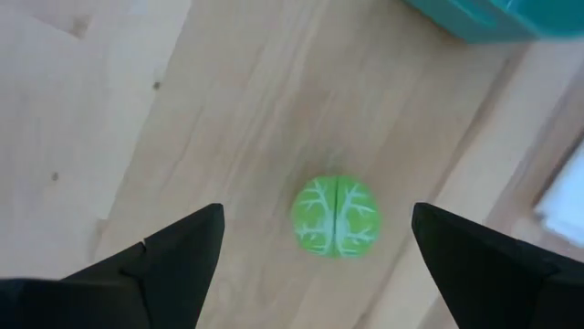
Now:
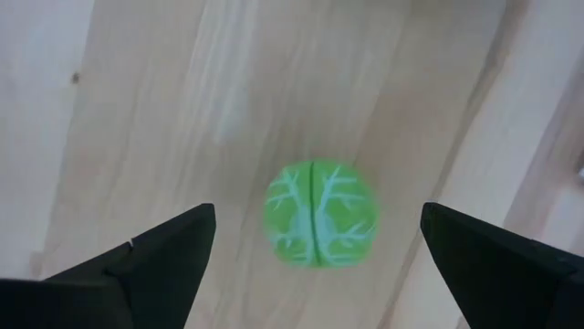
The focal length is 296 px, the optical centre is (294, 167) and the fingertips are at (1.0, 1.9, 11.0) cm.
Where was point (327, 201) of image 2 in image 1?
[348, 209]
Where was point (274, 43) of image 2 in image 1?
[316, 82]
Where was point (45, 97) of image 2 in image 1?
[130, 97]
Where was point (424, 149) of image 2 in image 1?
[421, 171]
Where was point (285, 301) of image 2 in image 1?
[296, 280]
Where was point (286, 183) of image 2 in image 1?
[317, 191]
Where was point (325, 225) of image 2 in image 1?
[343, 226]
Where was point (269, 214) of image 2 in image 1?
[301, 213]
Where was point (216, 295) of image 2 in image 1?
[241, 270]
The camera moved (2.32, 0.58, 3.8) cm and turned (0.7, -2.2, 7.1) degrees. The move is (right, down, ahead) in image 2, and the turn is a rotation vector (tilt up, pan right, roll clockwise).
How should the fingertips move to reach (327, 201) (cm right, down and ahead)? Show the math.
In image 1: (348, 209)
Lens distortion: small
Without the rotation = (348, 209) rotated by (-0.7, 2.2, -7.1) degrees = (365, 205)
Disparity in x = 365 - 327 = 38 px
Pixels from centre = 365 - 294 = 71 px
Depth = (focal length × move right - pixels from centre × move ahead) / disparity = (296 × 2.32 - 71 × 3.8) / 38 = (686.72 - 269.8) / 38 = 416.92 / 38 = 11.0 cm
Right of the camera = (x - centre x) × depth / focal length = (327 - 294) × 11.0 / 296 = 1.2 cm
Down from the camera = (y - centre y) × depth / focal length = (201 - 167) × 11.0 / 296 = 1.3 cm
From the fingertips = (right, down, depth) - fingertips = (1.2, 1.3, 11.0) - (1.0, 1.9, 11.0) = (0.2, -0.6, 0.0) cm
If I closed now, would that point be between the fingertips? yes
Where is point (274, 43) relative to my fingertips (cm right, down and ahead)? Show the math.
In image 1: (316, 82)
Lens distortion: small
Without the rotation = (316, 82) rotated by (-0.7, 2.2, -7.1) degrees = (317, 83)
Disparity in x = 317 - 274 = 43 px
Pixels from centre = 317 - 294 = 23 px
Depth = (focal length × move right - pixels from centre × move ahead) / disparity = (296 × 2.32 - 23 × 3.8) / 43 = (686.72 - 87.4) / 43 = 599.32 / 43 = 13.9 cm
Right of the camera = (x - centre x) × depth / focal length = (274 - 294) × 13.9 / 296 = -0.9 cm
Down from the camera = (y - centre y) × depth / focal length = (43 - 167) × 13.9 / 296 = -5.8 cm
From the fingertips = (right, down, depth) - fingertips = (-0.9, -5.8, 13.9) - (1.0, 1.9, 11.0) = (-1.9, -7.7, 2.9) cm
If I closed now, would that point be between the fingertips? no
